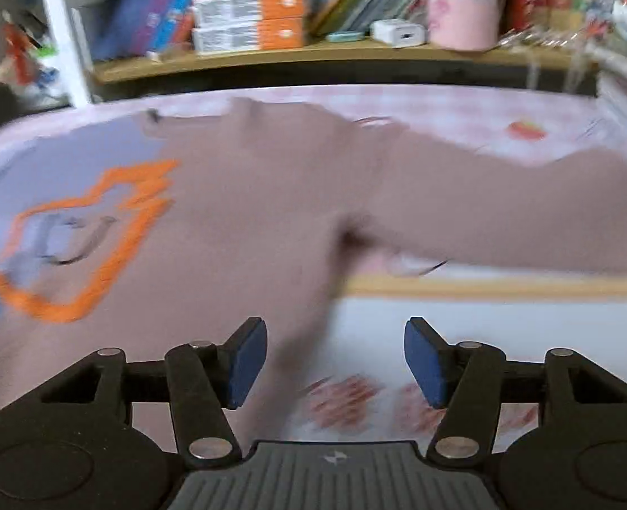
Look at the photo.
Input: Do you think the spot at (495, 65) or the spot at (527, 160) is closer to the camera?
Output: The spot at (527, 160)
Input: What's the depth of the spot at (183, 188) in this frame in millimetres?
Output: ~296 millimeters
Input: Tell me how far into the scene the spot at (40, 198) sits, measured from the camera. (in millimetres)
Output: ~318 millimeters
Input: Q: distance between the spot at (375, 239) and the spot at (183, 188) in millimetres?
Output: ~146 millimeters
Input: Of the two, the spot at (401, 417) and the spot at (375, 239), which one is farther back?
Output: The spot at (375, 239)
